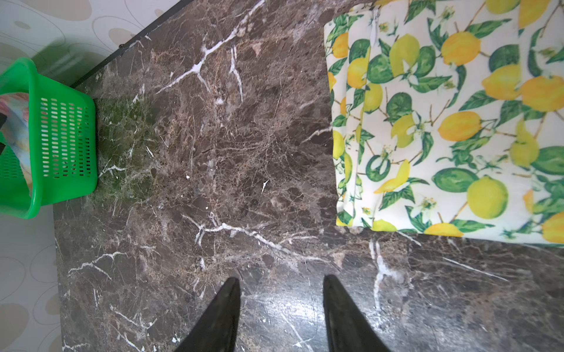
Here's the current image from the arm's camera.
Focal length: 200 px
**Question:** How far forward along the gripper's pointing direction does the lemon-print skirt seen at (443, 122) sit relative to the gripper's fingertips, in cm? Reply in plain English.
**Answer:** Around 8.7cm forward.

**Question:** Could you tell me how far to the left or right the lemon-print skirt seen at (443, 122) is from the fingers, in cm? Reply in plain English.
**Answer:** Close to 12.3cm to the right.

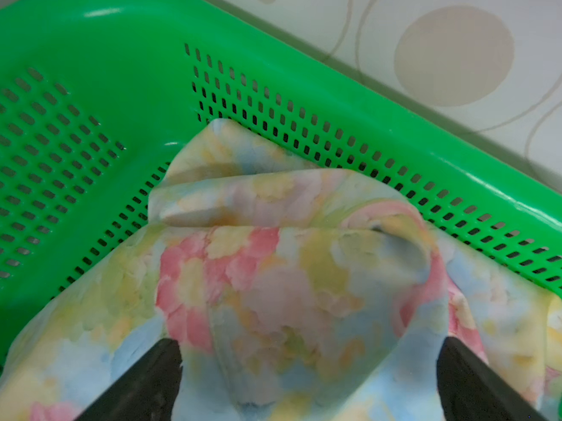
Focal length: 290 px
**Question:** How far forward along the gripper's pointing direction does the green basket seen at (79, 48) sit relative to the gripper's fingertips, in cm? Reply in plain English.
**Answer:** Around 10.4cm forward.

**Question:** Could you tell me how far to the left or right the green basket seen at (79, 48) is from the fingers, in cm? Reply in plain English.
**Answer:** Close to 11.6cm to the left.

